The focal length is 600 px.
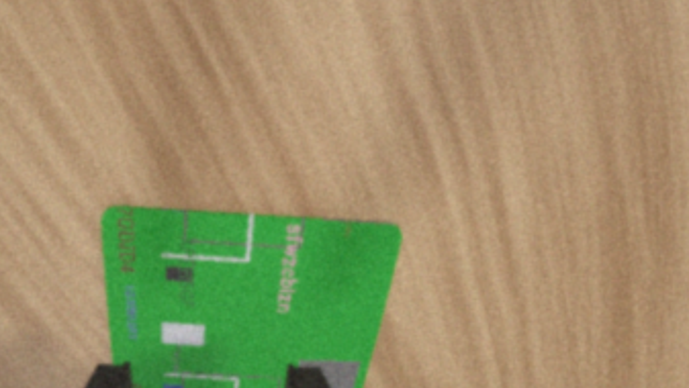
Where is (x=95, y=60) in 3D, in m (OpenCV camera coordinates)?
(-0.038, -0.021, 0.085)

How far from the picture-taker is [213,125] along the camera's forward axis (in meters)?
0.09

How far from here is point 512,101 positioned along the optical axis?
0.326 ft

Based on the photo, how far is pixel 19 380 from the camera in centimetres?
11.6

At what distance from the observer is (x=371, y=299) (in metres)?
0.11

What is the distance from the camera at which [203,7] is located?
0.08 metres

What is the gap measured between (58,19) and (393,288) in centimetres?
7.7

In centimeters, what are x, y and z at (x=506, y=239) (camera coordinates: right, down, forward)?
(3.1, 0.9, 11.3)

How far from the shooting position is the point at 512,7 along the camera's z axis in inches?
3.59

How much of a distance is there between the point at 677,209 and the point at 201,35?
0.10m

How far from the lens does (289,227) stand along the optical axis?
10.4cm

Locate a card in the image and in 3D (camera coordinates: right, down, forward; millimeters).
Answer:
(236, 331), at (-21, 27, 114)

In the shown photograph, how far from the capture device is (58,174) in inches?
3.69
